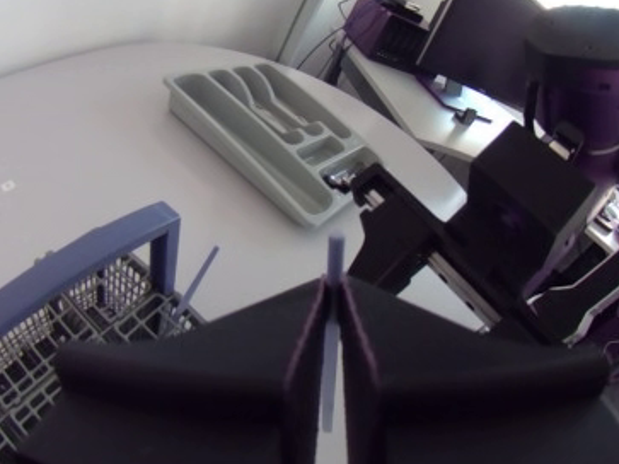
Looking at this photo, what's the depth of the point at (84, 113) in mm? Number only. 525
Who is nearer to the camera, the point at (352, 208) or the point at (69, 166)? point at (69, 166)
Which has the larger depth value, the point at (462, 113) or the point at (55, 198)? point at (462, 113)
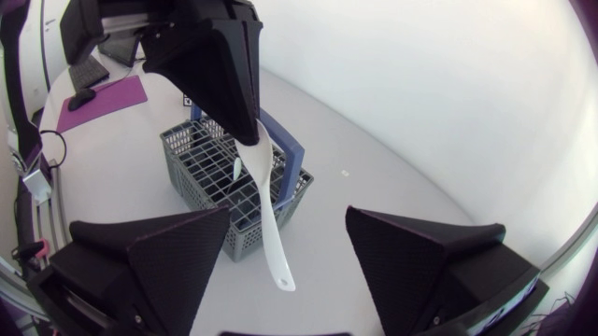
Looking at this photo, what's the depth of the point at (311, 43) in mm? Number only. 747
Who is nearer to the camera, the point at (315, 202) or the point at (299, 184)? point at (299, 184)
Which has the larger depth value, the point at (213, 278) or the point at (386, 121)? point at (386, 121)
